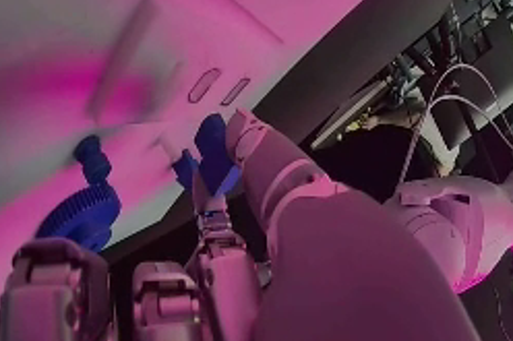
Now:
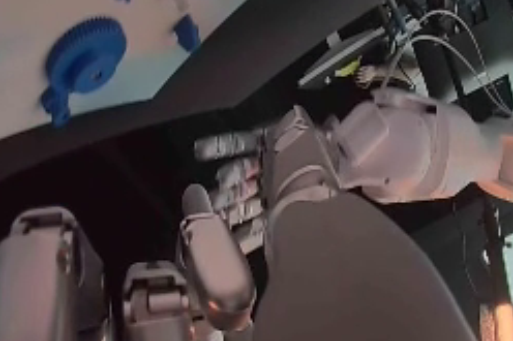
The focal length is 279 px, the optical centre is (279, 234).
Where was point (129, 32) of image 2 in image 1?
[120, 192]
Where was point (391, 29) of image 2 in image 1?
[398, 79]
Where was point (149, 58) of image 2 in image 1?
[151, 195]
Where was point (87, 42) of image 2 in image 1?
[77, 219]
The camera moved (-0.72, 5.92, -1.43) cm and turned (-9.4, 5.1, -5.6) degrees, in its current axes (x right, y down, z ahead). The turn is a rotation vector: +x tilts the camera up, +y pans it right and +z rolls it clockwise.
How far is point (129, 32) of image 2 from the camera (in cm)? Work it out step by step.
Same point in image 1: (120, 192)
Lens distortion: too large to triangulate
Depth ≈ 17.8 cm
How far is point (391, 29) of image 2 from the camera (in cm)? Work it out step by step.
Same point in image 1: (398, 79)
Lens distortion: too large to triangulate
Depth ≈ 115.8 cm
